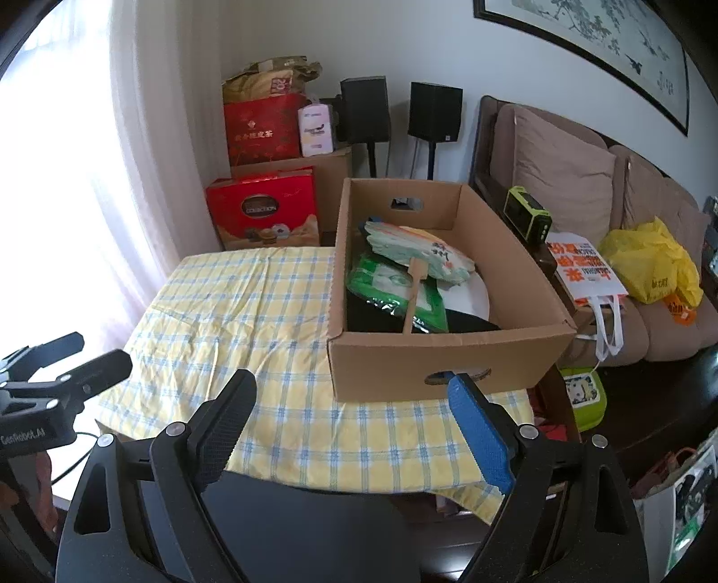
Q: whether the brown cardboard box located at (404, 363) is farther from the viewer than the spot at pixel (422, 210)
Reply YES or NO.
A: NO.
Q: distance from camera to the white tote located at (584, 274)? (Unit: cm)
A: 54.1 centimetres.
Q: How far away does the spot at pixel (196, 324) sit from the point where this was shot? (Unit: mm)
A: 379 millimetres.
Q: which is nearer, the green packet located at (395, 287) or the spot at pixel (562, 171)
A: The green packet located at (395, 287).
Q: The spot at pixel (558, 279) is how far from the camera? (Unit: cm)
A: 55.2 centimetres.
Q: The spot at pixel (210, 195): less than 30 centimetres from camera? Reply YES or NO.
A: NO.
